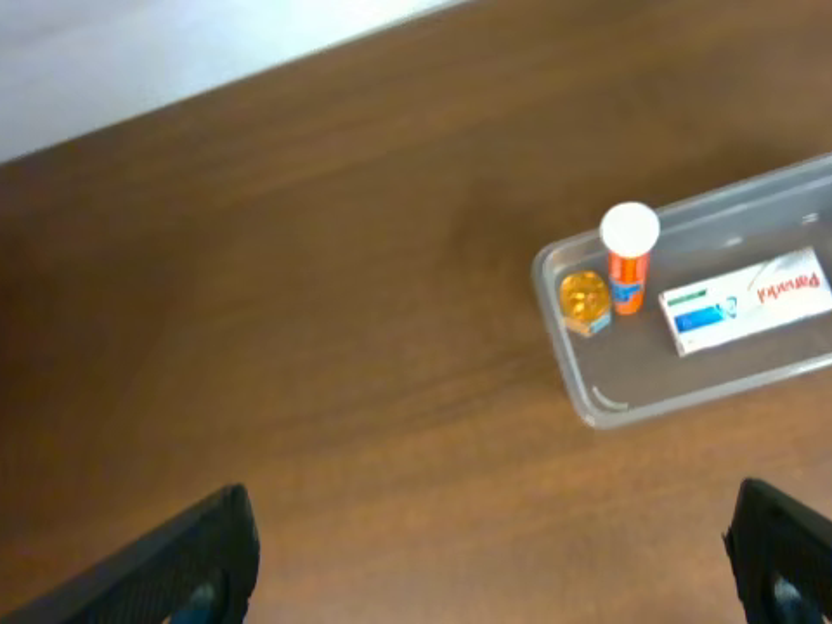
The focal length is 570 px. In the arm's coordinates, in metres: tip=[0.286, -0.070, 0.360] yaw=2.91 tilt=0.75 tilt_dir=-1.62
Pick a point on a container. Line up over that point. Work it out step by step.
Container: at (787, 210)
Going straight down, the gripper lands at: (574, 481)
Offset right in the picture ~ 0.175 m
Offset up in the picture ~ 0.207 m
Picture right, in the arm's axes = (cos(yaw), sin(yaw)) = (cos(2.91), sin(2.91)) = (-0.973, 0.230)
Picture up, in the arm's axes = (-sin(yaw), cos(yaw)) = (-0.230, -0.973)
Move = offset right * picture right + offset up * picture up = 0.175 * (-0.973, 0.230) + 0.207 * (-0.230, -0.973) = (-0.218, -0.161) m
Goal = tip + move = (0.286, -0.070) + (-0.218, -0.161) = (0.068, -0.231) m
Length of the move = sqrt((-0.218)**2 + (-0.161)**2) = 0.271 m
Lined up before moving (within 0.02 m)? 0.271 >= 0.02, so no
